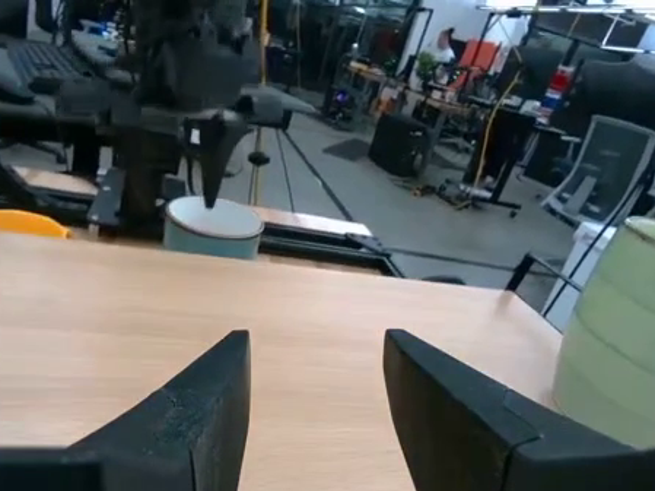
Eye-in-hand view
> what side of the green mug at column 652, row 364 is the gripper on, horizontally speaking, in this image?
left
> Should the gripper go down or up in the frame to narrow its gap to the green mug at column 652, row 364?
down
